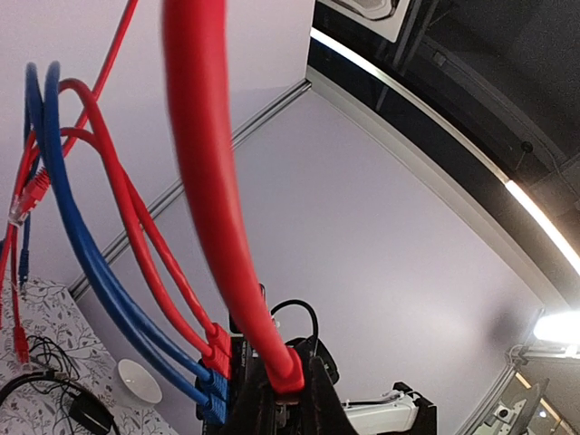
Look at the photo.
I want to know how far the spot at pixel column 79, row 300 is from the camera. Reply in plain English.
Answer:
Roughly 27.6 in from the viewpoint.
Tell which is farther away: the spot at pixel column 266, row 54 or the spot at pixel column 504, row 140. Reply in plain English.
Answer:
Looks like the spot at pixel column 504, row 140.
does the spot at pixel column 485, row 45 sit closer to the lens than the spot at pixel column 313, row 185 does
Return a boolean.
Answer:
False
distance from camera to the spot at pixel column 96, row 63? Reply in plain English.
Answer:
Around 15.0 in.
Would the spot at pixel column 499, row 92 be more than 120 in from the camera in this shot? Return a boolean.
Answer:
False
If you measured straight from the spot at pixel column 79, row 300 to the spot at pixel column 266, row 54 with a ruler, what would you get? Reply in plain English.
Answer:
About 32.4 in, straight-line.
